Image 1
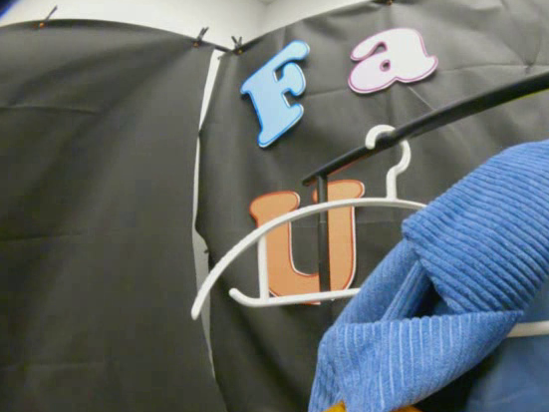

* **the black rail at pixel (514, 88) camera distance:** 15.6 cm
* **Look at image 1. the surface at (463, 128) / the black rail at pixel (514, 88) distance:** 40.9 cm
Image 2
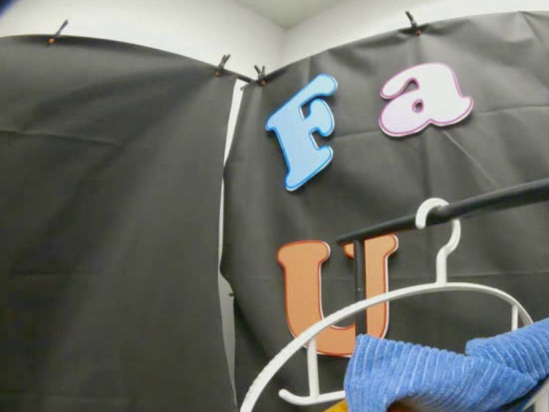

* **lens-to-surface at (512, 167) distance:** 44.9 cm
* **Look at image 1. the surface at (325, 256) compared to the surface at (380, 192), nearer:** the surface at (325, 256)
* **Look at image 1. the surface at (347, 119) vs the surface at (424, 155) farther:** the surface at (347, 119)
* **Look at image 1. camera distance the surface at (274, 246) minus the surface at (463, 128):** 20.6 cm
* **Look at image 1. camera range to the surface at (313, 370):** 59.3 cm
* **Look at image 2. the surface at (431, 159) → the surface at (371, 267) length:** 26.7 cm
